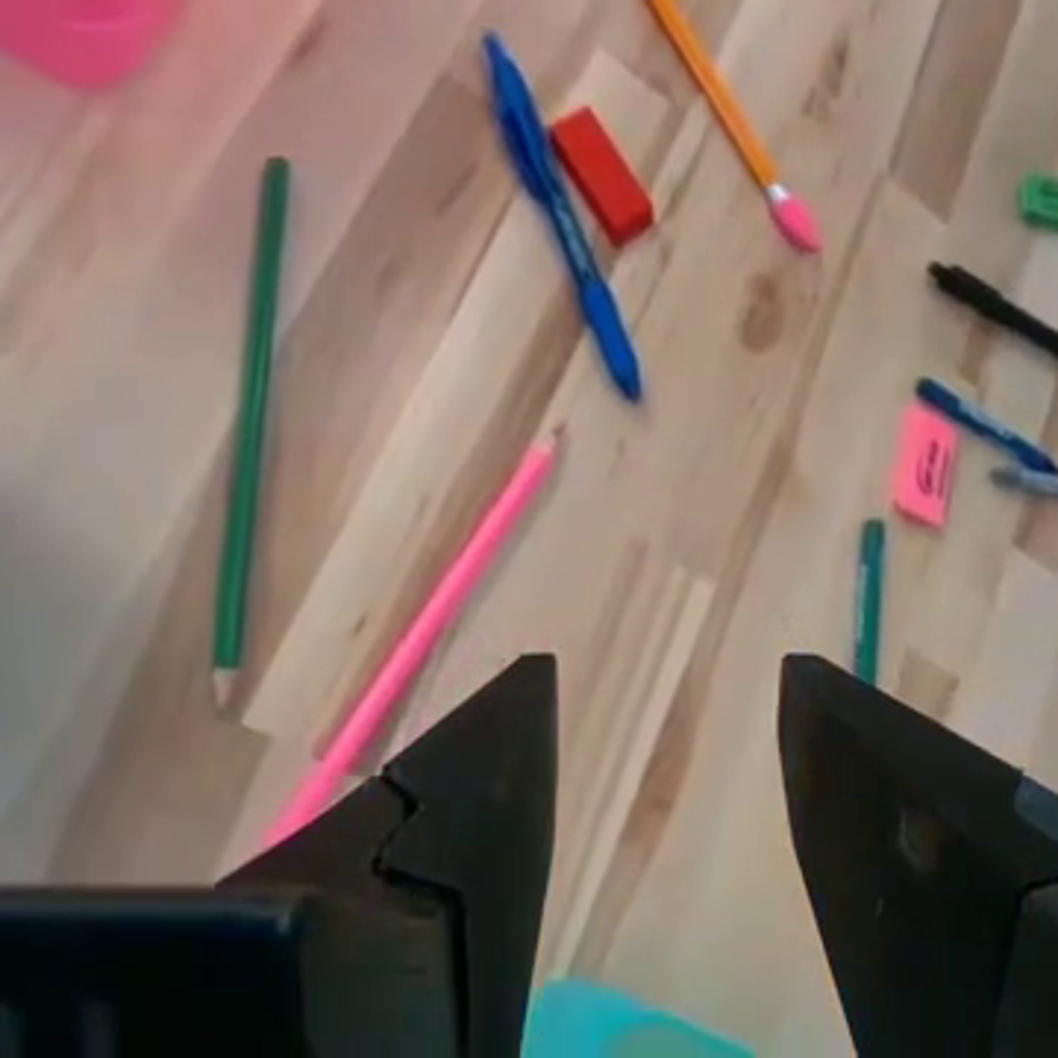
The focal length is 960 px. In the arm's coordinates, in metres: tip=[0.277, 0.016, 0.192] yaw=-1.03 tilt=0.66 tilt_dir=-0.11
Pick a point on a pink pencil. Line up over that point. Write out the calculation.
Pink pencil: pixel (392, 680)
Going straight down, the gripper lands at: (346, 697)
Gap right in the image ~ 0.013 m
Gap up in the image ~ 0.006 m
Image right, in the arm's axes = (cos(yaw), sin(yaw)) = (cos(-1.03), sin(-1.03)) = (0.515, -0.857)
Image up, in the arm's axes = (-sin(yaw), cos(yaw)) = (0.857, 0.515)
Move = gap right * image right + gap up * image up = 0.013 * (0.515, -0.857) + 0.006 * (0.857, 0.515) = (0.012, -0.008) m
Target = tip + move = (0.277, 0.016) + (0.012, -0.008) = (0.289, 0.008) m
Distance to move = sqrt(0.012**2 + (-0.008)**2) = 0.014 m
Lined up already (within 0.02 m)? 0.014 < 0.02, so yes
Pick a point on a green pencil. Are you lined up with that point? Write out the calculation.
Green pencil: pixel (274, 204)
Going straight down, the gripper lands at: (346, 697)
Gap right in the image ~ -0.032 m
Gap up in the image ~ 0.157 m
Image right, in the arm's axes = (cos(yaw), sin(yaw)) = (cos(-1.03), sin(-1.03)) = (0.515, -0.857)
Image up, in the arm's axes = (-sin(yaw), cos(yaw)) = (0.857, 0.515)
Move = gap right * image right + gap up * image up = -0.032 * (0.515, -0.857) + 0.157 * (0.857, 0.515) = (0.118, 0.108) m
Target = tip + move = (0.277, 0.016) + (0.118, 0.108) = (0.395, 0.124) m
Distance to move = sqrt(0.118**2 + 0.108**2) = 0.160 m
Lined up (within 0.02 m)? 0.160 >= 0.02, so no
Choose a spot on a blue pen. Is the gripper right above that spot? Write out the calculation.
Blue pen: pixel (515, 113)
Going straight down, the gripper lands at: (346, 697)
Gap right in the image ~ 0.048 m
Gap up in the image ~ 0.209 m
Image right, in the arm's axes = (cos(yaw), sin(yaw)) = (cos(-1.03), sin(-1.03)) = (0.515, -0.857)
Image up, in the arm's axes = (-sin(yaw), cos(yaw)) = (0.857, 0.515)
Move = gap right * image right + gap up * image up = 0.048 * (0.515, -0.857) + 0.209 * (0.857, 0.515) = (0.204, 0.066) m
Target = tip + move = (0.277, 0.016) + (0.204, 0.066) = (0.481, 0.082) m
Distance to move = sqrt(0.204**2 + 0.066**2) = 0.214 m
Lined up (within 0.02 m)? 0.214 >= 0.02, so no
